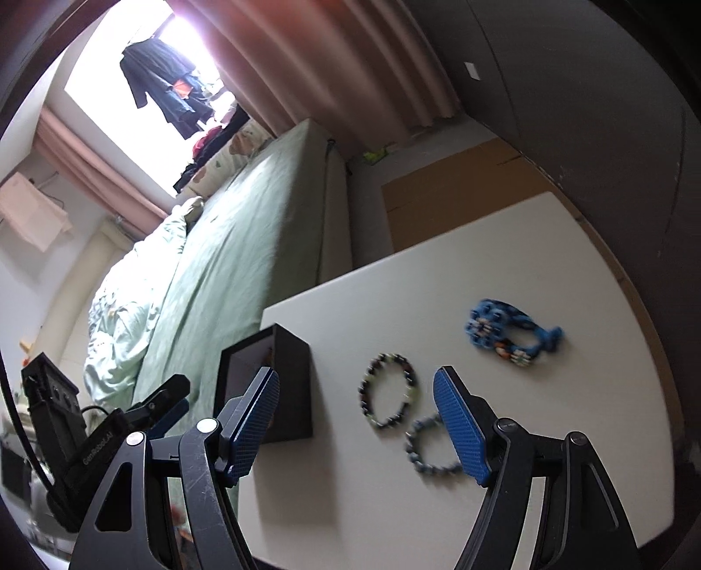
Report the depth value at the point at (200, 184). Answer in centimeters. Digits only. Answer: 158.7
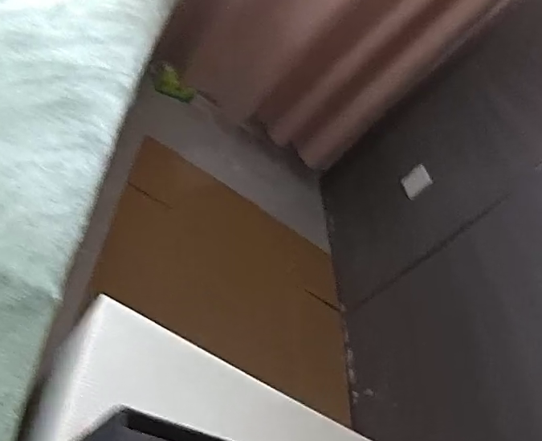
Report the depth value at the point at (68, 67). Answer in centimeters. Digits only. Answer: 43.0
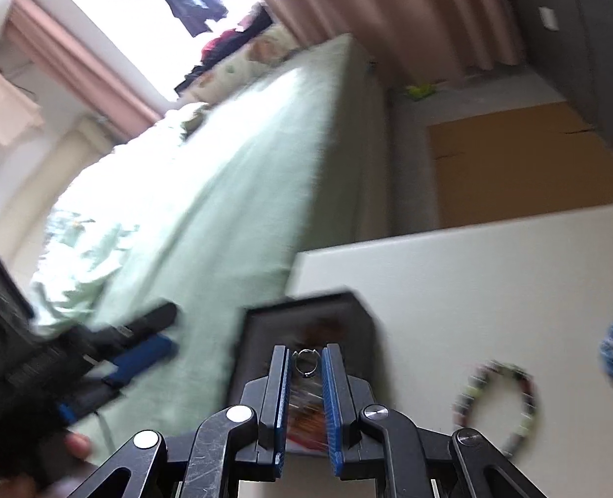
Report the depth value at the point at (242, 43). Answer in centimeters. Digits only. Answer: 141.4
